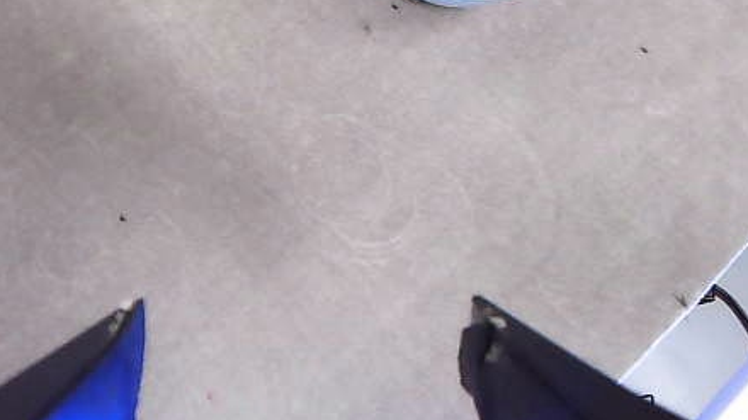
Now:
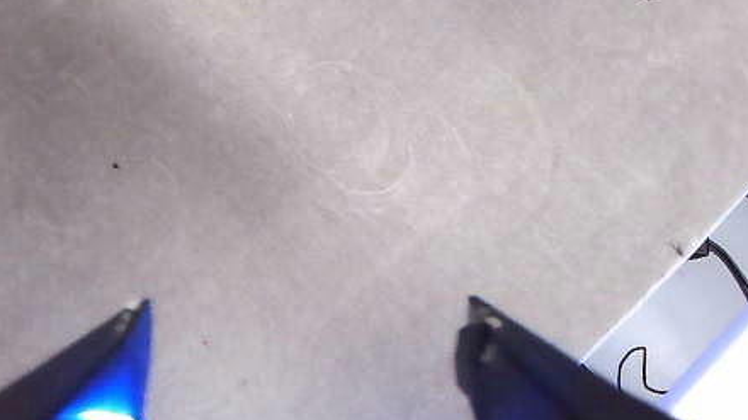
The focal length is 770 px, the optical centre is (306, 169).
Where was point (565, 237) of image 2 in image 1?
[568, 288]
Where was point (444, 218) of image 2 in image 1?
[448, 269]
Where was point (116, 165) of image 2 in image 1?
[123, 218]
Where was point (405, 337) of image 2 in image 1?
[410, 390]
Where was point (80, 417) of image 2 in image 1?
moved
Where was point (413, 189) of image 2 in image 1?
[417, 240]
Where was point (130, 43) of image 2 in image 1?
[137, 98]
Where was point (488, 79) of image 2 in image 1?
[490, 131]
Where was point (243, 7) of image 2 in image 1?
[249, 62]
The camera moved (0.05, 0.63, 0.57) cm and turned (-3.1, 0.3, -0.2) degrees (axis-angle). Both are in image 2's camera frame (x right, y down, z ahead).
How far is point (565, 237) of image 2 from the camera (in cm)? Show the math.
Same point in image 1: (568, 288)
Lens distortion: small
Without the rotation = (568, 288) rotated by (3.1, -0.3, 0.2) degrees = (561, 246)
Parallax in y = 246 - 237 = 9 px, too small to triangulate
Depth ≈ 45.4 cm
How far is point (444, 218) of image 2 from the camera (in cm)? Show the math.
Same point in image 1: (448, 269)
Lens distortion: small
Without the rotation = (448, 269) rotated by (3.1, -0.3, 0.2) degrees = (443, 227)
Parallax in y = 227 - 218 = 9 px, too small to triangulate
Depth ≈ 44.8 cm
